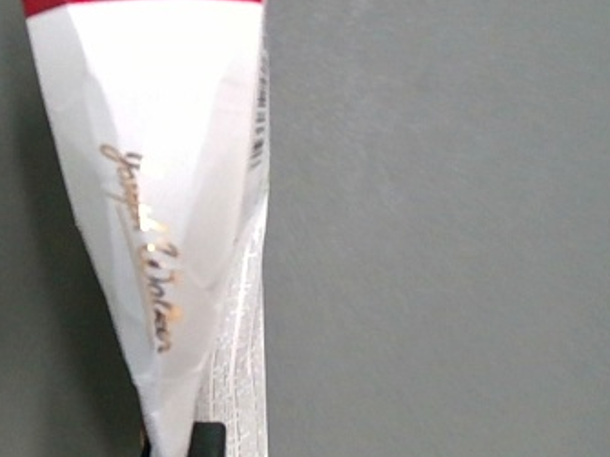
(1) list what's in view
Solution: A white package with gold writing and a barcode, a small black part at the bottom edge, and a plain grey surface.
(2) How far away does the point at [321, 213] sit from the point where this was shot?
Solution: approximately 26.4 cm
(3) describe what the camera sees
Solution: A white, tapering package with gold script and a red edge at the top is seen up close against a plain grey surface, with a bit of something black at the bottom.
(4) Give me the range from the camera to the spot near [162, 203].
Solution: approximately 12.0 cm
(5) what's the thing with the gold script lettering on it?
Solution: a white package with a red edge
